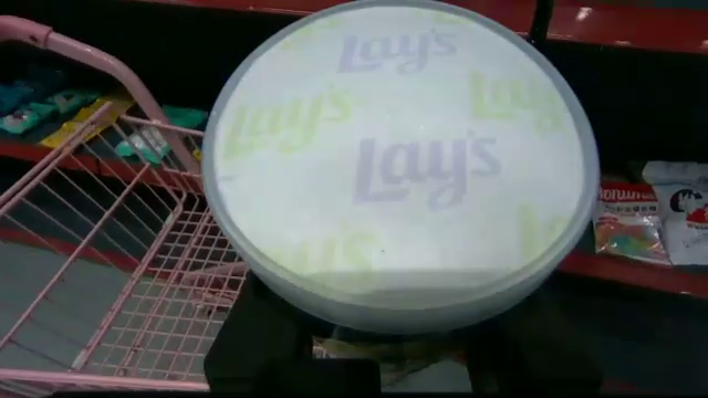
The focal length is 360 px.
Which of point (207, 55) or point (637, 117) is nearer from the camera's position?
point (637, 117)

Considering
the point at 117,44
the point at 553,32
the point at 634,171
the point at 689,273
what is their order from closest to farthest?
the point at 553,32, the point at 689,273, the point at 634,171, the point at 117,44

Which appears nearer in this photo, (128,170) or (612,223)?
(612,223)

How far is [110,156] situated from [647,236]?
117.0 cm

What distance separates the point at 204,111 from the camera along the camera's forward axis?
1.039m

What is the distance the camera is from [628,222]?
2.221 ft

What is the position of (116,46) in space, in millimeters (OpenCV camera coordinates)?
(-615, -413, 919)

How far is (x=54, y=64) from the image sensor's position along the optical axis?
1.047 m

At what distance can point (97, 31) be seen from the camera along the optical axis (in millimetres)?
894

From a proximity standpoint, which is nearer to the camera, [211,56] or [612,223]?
[612,223]

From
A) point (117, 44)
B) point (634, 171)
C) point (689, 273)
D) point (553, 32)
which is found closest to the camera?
point (553, 32)

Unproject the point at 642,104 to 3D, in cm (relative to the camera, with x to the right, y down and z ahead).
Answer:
(58.3, -20.9, 72.9)

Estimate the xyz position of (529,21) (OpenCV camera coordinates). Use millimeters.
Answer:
(199, -213, 410)

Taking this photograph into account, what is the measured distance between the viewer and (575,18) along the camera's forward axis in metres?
0.398

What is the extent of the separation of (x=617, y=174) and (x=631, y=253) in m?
0.227

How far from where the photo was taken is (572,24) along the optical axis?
1.315ft

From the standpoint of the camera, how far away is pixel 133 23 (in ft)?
2.792

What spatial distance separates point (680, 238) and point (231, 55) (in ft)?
3.328

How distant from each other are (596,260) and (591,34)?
437mm

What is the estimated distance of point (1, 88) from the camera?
1029 millimetres

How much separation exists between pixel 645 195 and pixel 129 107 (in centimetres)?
123.6

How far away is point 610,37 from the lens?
39.7cm
